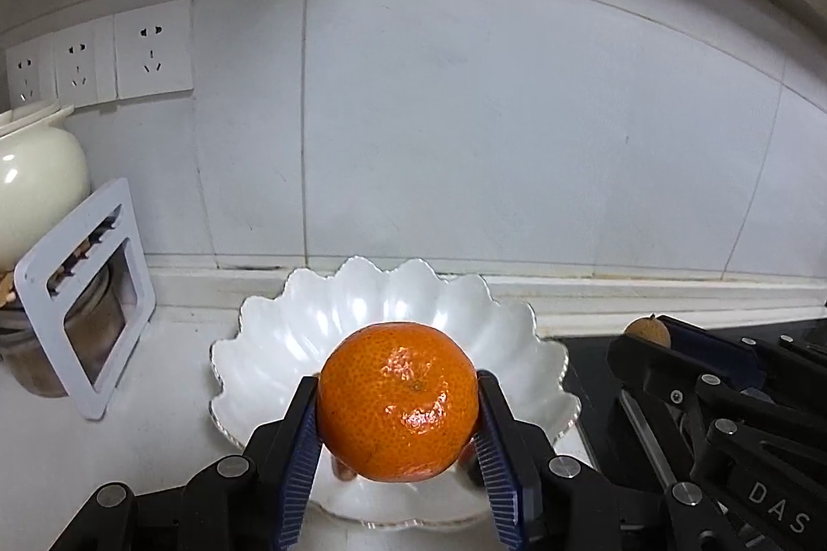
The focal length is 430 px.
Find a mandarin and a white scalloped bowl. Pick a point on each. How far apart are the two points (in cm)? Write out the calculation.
Mandarin: pixel (396, 387), depth ≈ 9.8 cm
White scalloped bowl: pixel (289, 334), depth ≈ 37.5 cm
Difference across the image ≈ 10.1 cm
Depth difference = 37.5 - 9.8 = 27.7 cm
Distance = √(difference across the image² + depth difference²) = √(10.1² + 27.7²) = 29.5 cm
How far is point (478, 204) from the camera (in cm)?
42.8
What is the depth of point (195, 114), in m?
0.353
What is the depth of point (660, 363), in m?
0.126
